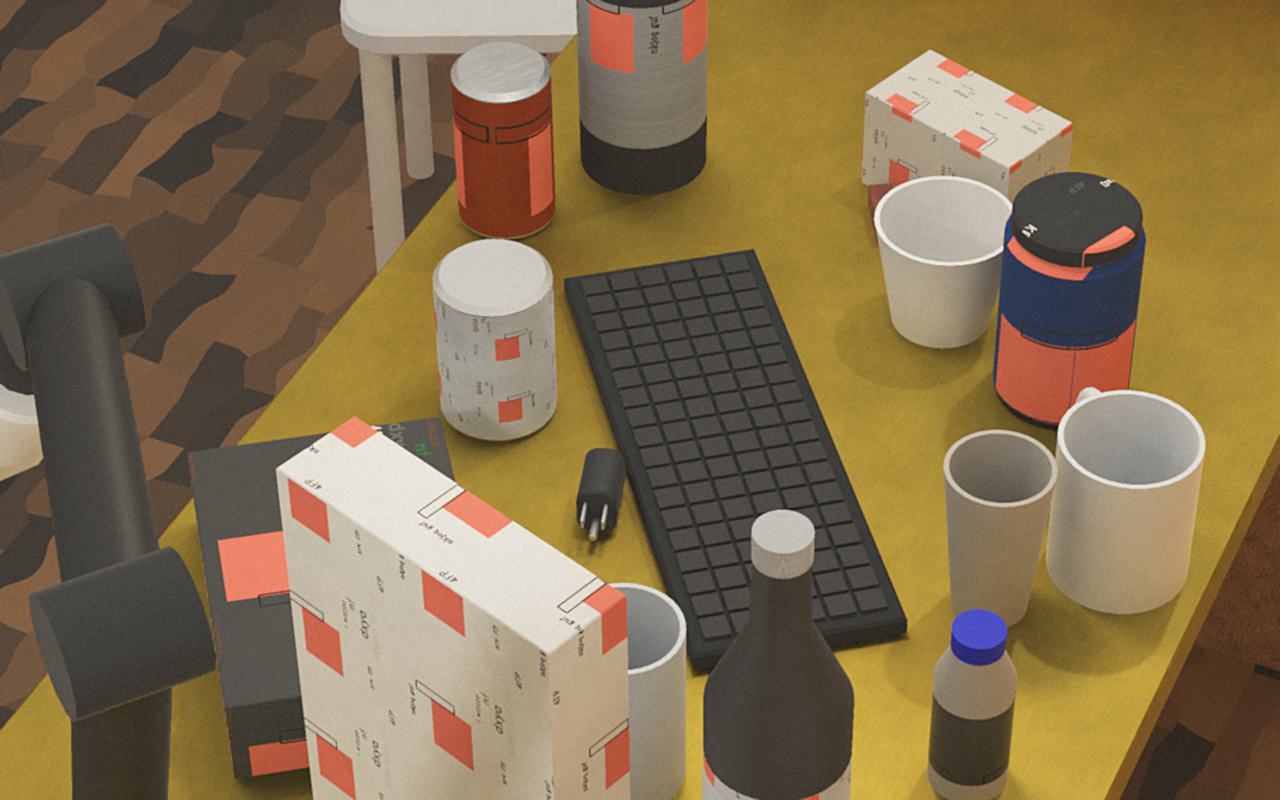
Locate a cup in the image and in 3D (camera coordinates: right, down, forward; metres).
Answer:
(942, 257), at (0.199, -0.094, 2.170)

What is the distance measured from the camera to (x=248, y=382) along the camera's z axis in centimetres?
321.9

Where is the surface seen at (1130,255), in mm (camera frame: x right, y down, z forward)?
(299, -88, 2005)

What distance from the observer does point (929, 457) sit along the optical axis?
2059 millimetres

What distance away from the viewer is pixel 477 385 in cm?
204.0

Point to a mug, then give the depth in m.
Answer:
(1118, 523), 1.907 m

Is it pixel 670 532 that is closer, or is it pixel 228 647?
pixel 228 647

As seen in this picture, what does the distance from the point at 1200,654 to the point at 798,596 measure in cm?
141.3

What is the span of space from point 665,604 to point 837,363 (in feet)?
1.194

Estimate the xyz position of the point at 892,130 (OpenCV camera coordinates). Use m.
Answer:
(0.170, -0.182, 2.218)

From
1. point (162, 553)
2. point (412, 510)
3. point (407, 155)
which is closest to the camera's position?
point (162, 553)

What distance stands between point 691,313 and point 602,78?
0.183 m

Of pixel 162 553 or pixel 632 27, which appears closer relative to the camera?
pixel 162 553

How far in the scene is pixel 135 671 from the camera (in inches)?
49.69

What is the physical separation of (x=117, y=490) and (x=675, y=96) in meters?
0.943

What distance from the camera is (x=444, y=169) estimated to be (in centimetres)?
347.1

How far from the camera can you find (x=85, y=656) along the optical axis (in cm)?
125.2

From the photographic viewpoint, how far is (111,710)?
1296mm

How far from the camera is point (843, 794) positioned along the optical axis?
5.488 ft
